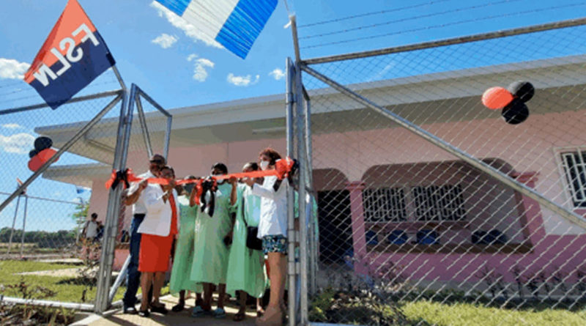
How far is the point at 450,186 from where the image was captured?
8062mm

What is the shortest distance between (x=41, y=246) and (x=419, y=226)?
1261 cm

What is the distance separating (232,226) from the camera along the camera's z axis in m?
3.28

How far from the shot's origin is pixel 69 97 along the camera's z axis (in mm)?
3141

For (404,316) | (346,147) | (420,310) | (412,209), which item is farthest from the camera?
(412,209)

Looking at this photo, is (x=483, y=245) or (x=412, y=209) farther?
(x=412, y=209)

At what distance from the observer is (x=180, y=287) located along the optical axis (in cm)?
315

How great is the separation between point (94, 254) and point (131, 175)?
12.9 feet

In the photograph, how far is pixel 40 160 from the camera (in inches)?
205

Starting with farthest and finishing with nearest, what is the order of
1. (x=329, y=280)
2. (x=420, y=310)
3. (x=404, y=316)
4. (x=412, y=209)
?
(x=412, y=209) → (x=329, y=280) → (x=420, y=310) → (x=404, y=316)

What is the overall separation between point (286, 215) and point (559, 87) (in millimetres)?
5611

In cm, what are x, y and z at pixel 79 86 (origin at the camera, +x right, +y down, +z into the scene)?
(-233, -83, 313)

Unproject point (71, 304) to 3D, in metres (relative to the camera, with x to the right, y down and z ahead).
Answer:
(-2.25, 1.44, 2.92)

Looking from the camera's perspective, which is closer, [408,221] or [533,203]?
[533,203]

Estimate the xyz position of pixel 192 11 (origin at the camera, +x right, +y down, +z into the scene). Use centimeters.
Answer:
(-97, -147, 278)

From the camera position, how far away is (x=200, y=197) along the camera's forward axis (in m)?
3.00

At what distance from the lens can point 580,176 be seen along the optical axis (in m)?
5.89

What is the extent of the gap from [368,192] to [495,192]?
133 inches

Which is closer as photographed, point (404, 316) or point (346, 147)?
point (404, 316)

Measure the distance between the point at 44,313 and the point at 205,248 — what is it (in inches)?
62.7

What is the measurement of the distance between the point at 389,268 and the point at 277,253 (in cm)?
387

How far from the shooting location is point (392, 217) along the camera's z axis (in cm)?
785

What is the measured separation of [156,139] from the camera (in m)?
7.62
